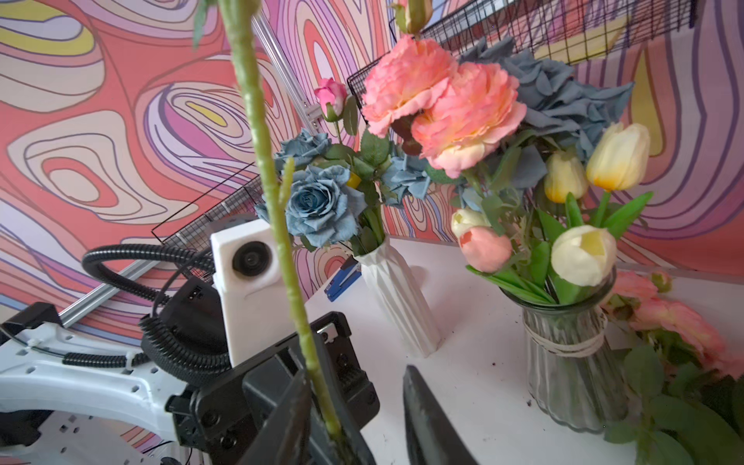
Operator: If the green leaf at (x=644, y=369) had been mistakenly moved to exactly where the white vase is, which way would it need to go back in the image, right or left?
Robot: Right.
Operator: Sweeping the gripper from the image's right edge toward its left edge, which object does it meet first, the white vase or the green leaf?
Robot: The green leaf.
